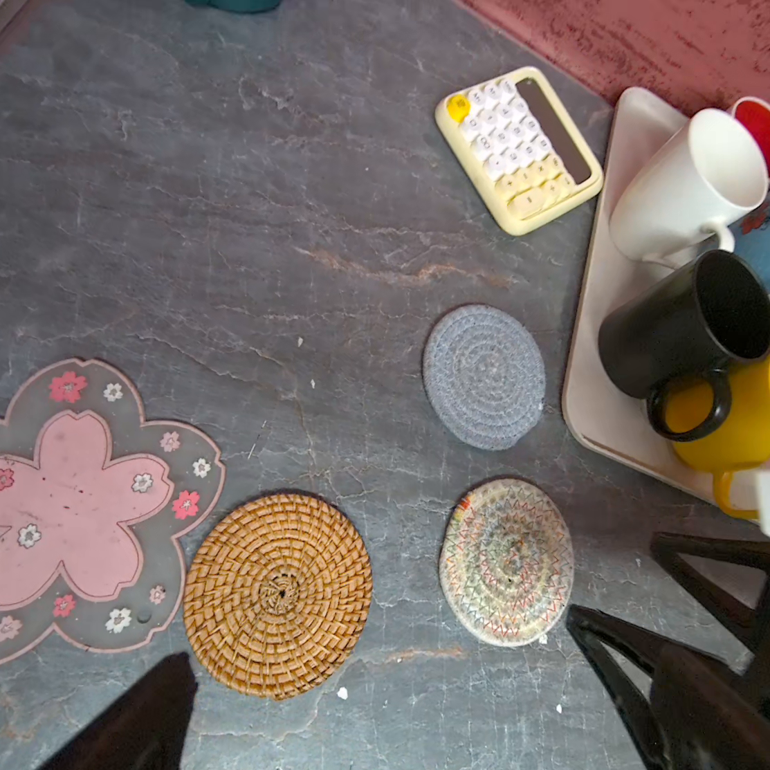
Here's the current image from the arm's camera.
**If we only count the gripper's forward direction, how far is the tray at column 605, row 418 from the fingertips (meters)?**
Approximately 0.287 meters

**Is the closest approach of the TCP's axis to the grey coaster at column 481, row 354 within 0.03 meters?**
No

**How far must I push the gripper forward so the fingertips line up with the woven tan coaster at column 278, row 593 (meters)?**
Approximately 0.144 meters

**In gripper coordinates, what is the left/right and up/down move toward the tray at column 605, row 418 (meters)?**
Right by 0.158 meters and down by 0.095 meters

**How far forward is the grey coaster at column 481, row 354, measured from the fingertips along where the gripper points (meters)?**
Approximately 0.283 meters

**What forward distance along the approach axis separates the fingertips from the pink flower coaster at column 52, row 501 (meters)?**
Approximately 0.149 meters

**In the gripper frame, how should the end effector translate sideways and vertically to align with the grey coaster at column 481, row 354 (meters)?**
Right by 0.049 meters and down by 0.040 meters

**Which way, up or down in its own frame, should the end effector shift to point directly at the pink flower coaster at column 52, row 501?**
Down

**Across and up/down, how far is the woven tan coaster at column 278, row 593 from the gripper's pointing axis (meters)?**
Left by 0.084 meters and down by 0.130 meters

